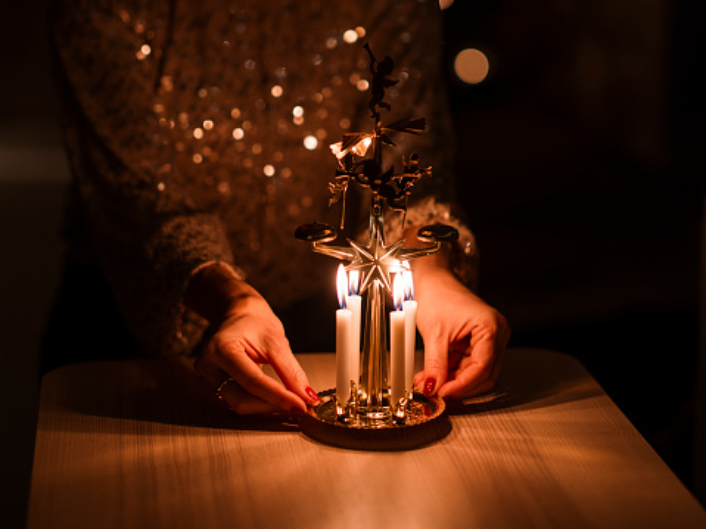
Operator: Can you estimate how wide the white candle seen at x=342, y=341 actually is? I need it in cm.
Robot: Approximately 1.0 centimetres.
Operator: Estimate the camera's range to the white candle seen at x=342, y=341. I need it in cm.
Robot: Approximately 109.3 centimetres.
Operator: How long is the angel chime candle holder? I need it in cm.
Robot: Approximately 30.0 centimetres.
